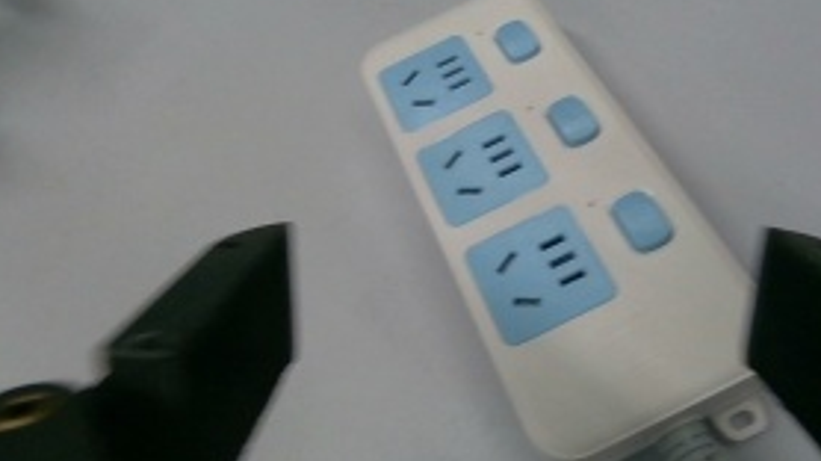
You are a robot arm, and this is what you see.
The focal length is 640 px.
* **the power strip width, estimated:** 6.9 centimetres
